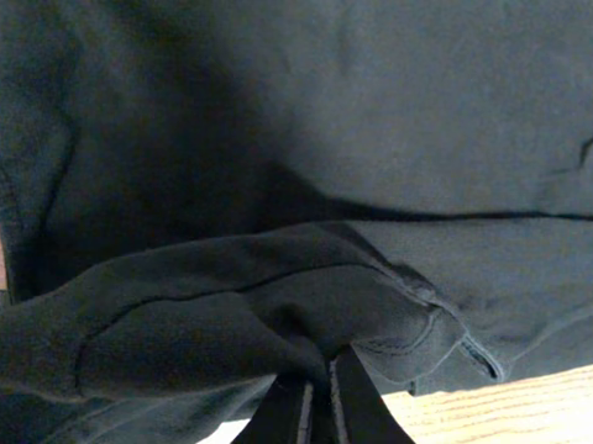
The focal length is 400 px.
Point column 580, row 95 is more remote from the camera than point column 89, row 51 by 7.2 centimeters.
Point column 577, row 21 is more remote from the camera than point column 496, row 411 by 3.7 centimeters.
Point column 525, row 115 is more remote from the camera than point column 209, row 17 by 4.5 centimeters.
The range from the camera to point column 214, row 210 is 16.1 centimeters.
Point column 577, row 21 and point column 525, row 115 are 7.3 centimeters apart.
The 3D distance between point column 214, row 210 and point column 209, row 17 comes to 7.9 centimeters.
